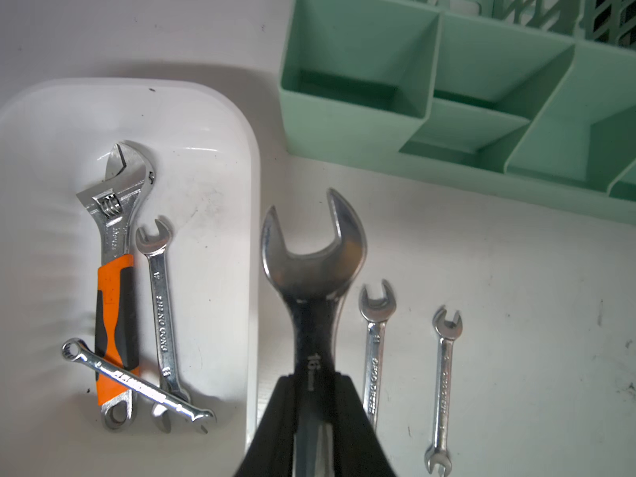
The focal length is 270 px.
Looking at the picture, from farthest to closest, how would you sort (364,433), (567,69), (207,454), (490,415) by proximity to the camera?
1. (490,415)
2. (207,454)
3. (567,69)
4. (364,433)

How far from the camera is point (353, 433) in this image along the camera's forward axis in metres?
0.066

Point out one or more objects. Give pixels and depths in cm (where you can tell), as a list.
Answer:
- mint-green slotted desk organizer [361,103]
- large silver open-end wrench [314,255]
- white table [548,268]: 23.9 cm
- shallow white plastic storage box [197,123]: 20.0 cm

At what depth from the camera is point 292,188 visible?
0.224m

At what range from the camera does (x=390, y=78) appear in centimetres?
21.1

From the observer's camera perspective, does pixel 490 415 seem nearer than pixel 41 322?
No

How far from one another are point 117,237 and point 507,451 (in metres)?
0.352

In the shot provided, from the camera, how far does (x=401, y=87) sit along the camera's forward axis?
20.7 centimetres

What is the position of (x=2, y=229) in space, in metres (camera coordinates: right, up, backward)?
(-0.194, 0.005, -0.157)

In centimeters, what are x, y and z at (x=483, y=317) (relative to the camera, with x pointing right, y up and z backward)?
(14.0, -6.2, -23.1)

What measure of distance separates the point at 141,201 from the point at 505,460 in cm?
35.6

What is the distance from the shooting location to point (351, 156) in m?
0.209

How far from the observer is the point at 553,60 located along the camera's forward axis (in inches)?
6.86

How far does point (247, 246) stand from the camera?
216mm

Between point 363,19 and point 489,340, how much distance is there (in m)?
0.247

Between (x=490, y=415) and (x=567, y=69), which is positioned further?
(x=490, y=415)

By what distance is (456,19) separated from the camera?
16.5 centimetres

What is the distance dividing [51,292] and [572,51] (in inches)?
14.74
